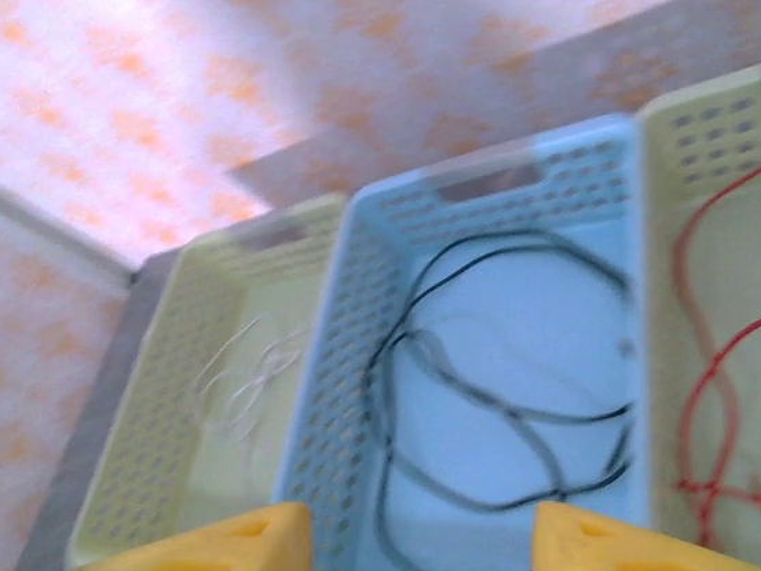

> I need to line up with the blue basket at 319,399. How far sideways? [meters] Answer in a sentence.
The TCP must translate sideways to align with the blue basket at 319,399, by 0.07 m to the left.
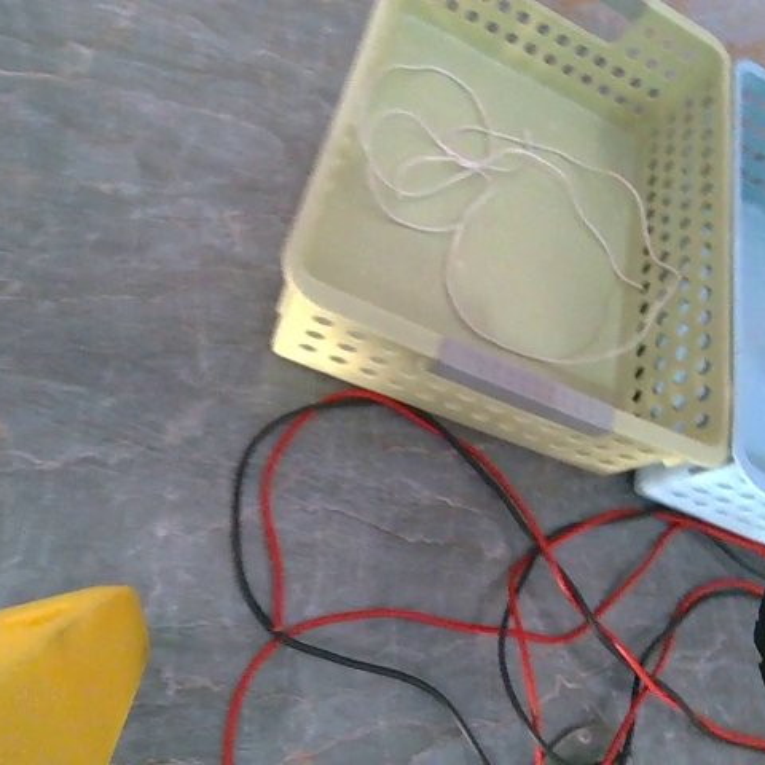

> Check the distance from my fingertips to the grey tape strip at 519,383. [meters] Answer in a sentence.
Measured from the fingertips, the grey tape strip at 519,383 is 0.16 m away.
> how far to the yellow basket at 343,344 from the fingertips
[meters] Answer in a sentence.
The yellow basket at 343,344 lies roughly 0.18 m from the fingertips.
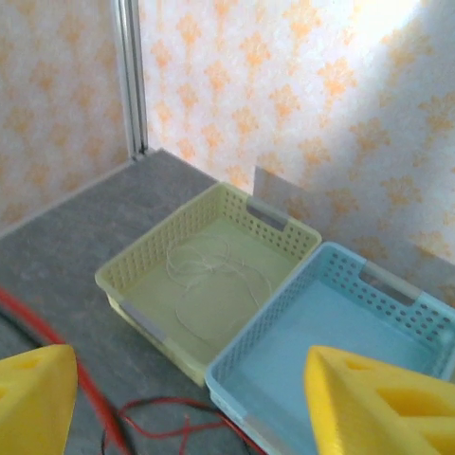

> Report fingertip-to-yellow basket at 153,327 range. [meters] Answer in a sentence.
The straight-line distance between the gripper tips and the yellow basket at 153,327 is 0.38 m.
